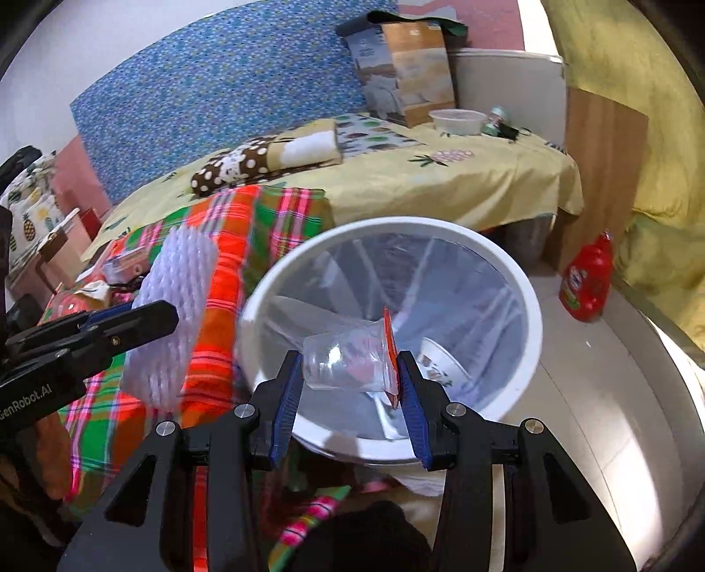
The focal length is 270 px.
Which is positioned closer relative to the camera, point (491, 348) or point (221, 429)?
point (221, 429)

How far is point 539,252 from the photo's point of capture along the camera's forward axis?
806 mm

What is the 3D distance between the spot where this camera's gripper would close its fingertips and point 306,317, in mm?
168

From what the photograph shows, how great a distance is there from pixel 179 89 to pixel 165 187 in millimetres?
564

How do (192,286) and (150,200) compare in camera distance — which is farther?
(150,200)

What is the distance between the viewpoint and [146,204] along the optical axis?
36.26 inches

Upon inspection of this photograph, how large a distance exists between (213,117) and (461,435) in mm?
1578

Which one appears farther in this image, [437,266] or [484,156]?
[484,156]

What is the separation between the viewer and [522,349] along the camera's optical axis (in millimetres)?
156

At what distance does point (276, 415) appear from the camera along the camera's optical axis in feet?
0.26

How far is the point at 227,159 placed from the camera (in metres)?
0.71

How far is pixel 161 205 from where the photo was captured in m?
0.84

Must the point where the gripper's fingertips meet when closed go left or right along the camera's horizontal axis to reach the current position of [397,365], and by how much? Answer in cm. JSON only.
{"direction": "right", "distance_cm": 2.1}

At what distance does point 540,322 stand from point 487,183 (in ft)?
1.79

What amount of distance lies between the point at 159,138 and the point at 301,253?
1475mm

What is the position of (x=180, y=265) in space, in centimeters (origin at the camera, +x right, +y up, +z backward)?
(-9.7, 1.6, -14.0)

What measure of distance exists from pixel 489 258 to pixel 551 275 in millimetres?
889

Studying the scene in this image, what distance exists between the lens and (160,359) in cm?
12.0

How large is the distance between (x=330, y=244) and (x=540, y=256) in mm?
956

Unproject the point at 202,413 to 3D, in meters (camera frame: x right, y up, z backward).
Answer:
(-0.103, -0.088, -0.163)

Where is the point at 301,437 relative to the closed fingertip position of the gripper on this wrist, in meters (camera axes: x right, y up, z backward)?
(-0.027, -0.049, -0.014)

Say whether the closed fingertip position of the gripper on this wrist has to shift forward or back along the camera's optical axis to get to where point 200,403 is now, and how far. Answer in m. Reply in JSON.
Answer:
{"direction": "forward", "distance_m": 0.039}

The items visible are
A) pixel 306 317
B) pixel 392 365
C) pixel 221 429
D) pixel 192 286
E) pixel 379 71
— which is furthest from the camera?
pixel 379 71

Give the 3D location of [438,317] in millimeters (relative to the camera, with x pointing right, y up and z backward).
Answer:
(113, -30, -315)

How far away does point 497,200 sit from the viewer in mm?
588

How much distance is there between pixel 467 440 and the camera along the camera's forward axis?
61 millimetres

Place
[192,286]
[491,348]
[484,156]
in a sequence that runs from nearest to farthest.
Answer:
[192,286] → [491,348] → [484,156]
